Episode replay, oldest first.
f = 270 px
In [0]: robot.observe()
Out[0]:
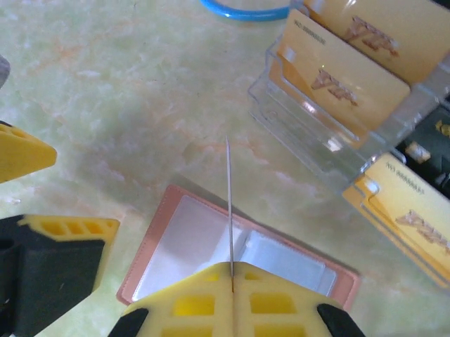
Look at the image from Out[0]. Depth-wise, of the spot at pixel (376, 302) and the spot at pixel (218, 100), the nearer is the spot at pixel (376, 302).
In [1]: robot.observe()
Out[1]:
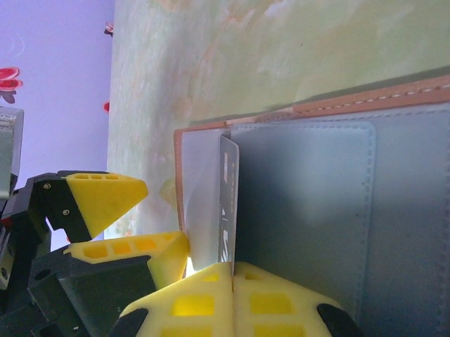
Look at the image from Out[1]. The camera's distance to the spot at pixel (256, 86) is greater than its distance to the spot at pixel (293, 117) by 2.1 cm.
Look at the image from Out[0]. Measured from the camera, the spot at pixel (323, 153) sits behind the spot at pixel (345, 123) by 3.3 cm.
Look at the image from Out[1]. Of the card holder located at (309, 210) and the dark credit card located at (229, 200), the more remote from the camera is the dark credit card.
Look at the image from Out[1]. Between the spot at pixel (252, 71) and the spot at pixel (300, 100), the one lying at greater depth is the spot at pixel (252, 71).
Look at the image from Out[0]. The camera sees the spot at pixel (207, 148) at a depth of 24.1 cm.
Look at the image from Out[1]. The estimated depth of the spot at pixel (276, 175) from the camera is 9.9 cm.
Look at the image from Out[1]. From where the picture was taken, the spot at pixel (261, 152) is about 10.6 cm away.
